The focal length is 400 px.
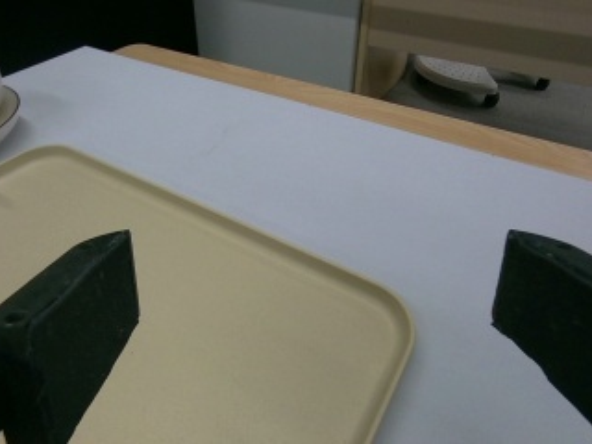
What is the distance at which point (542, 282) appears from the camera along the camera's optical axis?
85 mm

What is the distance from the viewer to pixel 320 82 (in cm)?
149.8

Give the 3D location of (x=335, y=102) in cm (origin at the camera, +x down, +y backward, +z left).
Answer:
(-14.2, -48.1, -4.7)

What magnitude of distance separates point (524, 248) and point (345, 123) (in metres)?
0.352

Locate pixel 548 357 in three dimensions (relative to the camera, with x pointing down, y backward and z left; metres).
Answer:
(0.028, -0.085, -0.052)

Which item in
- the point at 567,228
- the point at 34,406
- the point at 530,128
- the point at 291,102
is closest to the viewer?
the point at 34,406

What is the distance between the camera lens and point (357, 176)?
1.160ft

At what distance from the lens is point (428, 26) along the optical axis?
4.017 ft

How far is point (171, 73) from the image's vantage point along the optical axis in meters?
0.518

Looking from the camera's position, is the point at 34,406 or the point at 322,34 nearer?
the point at 34,406

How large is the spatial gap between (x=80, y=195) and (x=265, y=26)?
1327mm

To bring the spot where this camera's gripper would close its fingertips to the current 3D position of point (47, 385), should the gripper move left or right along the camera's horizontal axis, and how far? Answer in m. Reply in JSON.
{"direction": "left", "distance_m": 0.042}

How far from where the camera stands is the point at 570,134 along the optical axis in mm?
1457

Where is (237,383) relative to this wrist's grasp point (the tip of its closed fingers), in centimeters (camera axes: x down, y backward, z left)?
(7.7, -9.9, 3.5)

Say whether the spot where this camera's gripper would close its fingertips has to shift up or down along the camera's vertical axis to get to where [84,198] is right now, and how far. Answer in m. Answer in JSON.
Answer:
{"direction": "up", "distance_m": 0.028}

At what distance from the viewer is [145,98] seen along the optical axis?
463mm

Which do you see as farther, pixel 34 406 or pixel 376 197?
pixel 376 197

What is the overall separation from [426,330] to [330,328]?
0.187 feet

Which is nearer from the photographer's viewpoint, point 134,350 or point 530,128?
point 134,350

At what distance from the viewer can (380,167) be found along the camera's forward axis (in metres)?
0.365

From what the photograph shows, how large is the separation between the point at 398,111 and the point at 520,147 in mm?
131

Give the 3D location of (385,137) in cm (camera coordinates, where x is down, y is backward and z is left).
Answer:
(-8.4, -40.4, -8.9)

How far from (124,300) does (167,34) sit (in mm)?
1534

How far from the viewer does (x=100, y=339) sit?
7.5 cm

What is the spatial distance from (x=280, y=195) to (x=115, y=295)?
0.843ft

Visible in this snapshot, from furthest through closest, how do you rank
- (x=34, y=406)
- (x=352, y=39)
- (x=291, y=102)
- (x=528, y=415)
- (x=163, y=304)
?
1. (x=352, y=39)
2. (x=291, y=102)
3. (x=163, y=304)
4. (x=528, y=415)
5. (x=34, y=406)

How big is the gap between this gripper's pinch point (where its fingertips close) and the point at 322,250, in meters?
0.176
